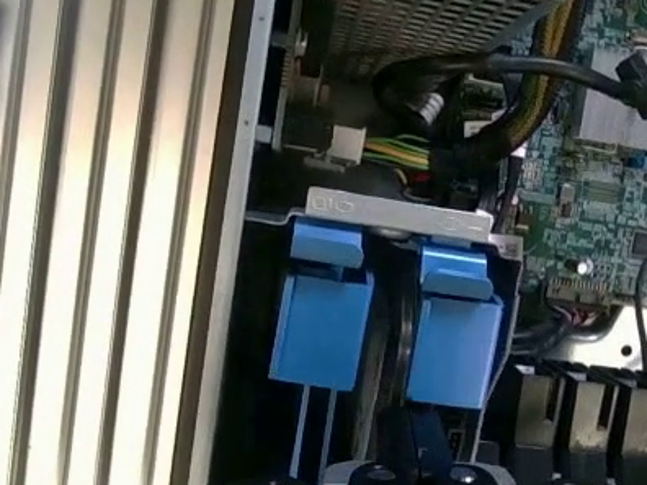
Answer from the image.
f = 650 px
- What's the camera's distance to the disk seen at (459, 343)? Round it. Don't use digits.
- sixteen centimetres
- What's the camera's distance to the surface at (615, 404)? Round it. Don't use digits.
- twenty-three centimetres
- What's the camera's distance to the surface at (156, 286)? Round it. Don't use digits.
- thirty-one centimetres
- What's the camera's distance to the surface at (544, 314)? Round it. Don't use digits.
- thirty centimetres
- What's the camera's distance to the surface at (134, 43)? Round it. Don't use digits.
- thirty centimetres
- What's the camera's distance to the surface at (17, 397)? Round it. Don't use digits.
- thirty-one centimetres
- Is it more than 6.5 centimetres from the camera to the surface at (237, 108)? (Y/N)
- Y
